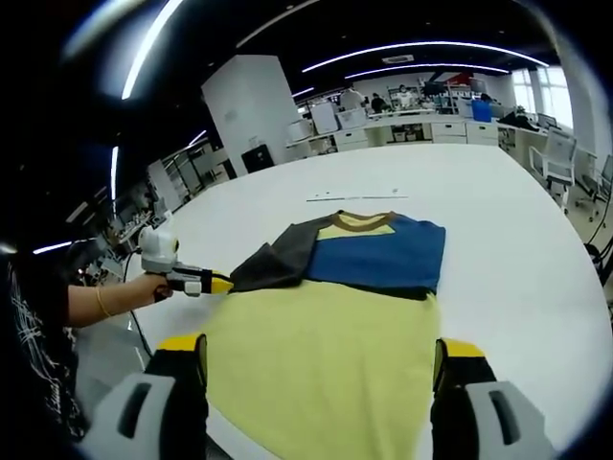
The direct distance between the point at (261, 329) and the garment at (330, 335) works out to 10.2 centimetres.
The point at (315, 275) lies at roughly 31.7 centimetres from the camera.
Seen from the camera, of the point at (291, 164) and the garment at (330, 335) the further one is the point at (291, 164).
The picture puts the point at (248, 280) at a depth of 35.8 centimetres.
